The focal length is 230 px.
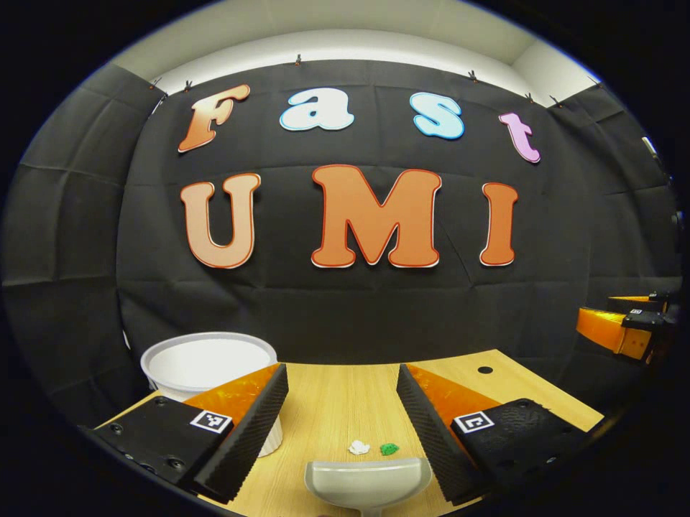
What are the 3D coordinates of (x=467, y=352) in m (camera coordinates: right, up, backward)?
(0.352, -0.303, -0.532)

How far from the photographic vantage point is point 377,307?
519mm

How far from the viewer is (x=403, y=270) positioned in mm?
509

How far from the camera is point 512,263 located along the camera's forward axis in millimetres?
510

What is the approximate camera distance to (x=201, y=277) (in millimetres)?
498

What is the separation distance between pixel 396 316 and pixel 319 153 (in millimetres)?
483

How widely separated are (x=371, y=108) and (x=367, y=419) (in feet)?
2.715

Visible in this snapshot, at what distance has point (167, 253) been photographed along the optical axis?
492 mm

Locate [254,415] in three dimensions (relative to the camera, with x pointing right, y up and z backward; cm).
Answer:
(-3.7, -7.3, -6.7)

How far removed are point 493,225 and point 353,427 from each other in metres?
0.611

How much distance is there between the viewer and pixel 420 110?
0.487 m

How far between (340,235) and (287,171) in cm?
21.8

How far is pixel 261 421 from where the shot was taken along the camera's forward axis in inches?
2.83

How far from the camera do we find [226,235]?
19.51 inches
